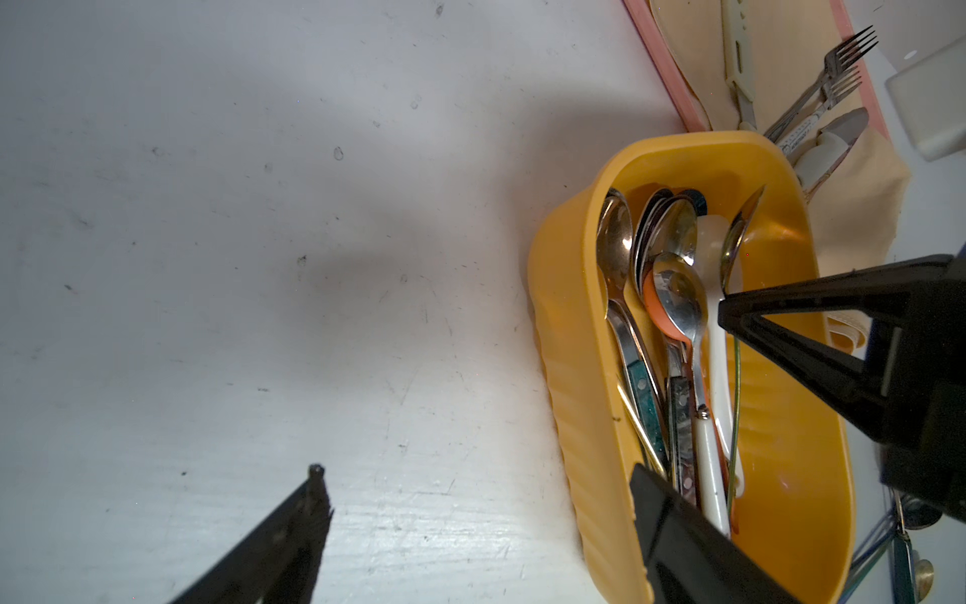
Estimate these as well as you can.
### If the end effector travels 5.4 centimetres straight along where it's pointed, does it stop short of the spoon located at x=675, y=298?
Yes.

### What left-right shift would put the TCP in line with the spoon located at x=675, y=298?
11.2 centimetres right.

